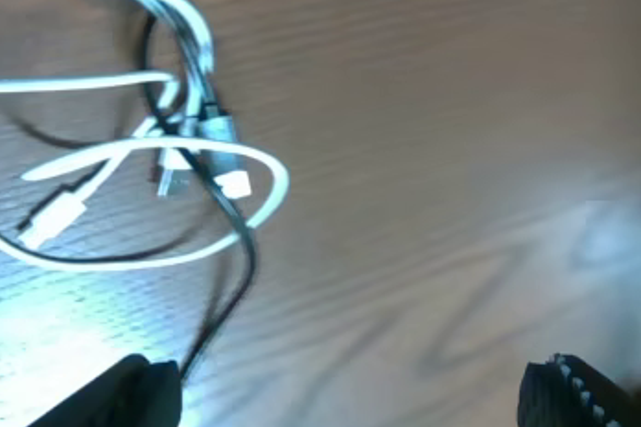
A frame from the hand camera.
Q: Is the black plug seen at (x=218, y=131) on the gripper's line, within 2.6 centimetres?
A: no
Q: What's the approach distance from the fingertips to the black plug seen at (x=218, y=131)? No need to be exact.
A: 16 centimetres
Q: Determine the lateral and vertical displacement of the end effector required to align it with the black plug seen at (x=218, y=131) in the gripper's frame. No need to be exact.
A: 6 centimetres left, 2 centimetres down
